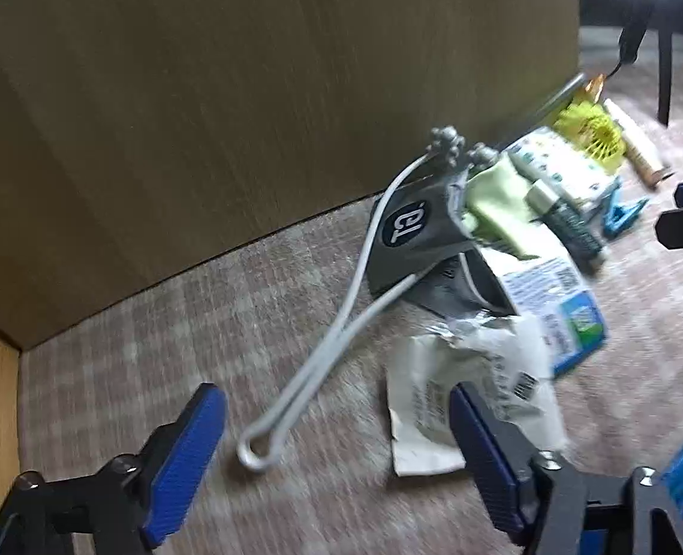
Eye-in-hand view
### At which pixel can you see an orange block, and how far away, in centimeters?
can't see any orange block

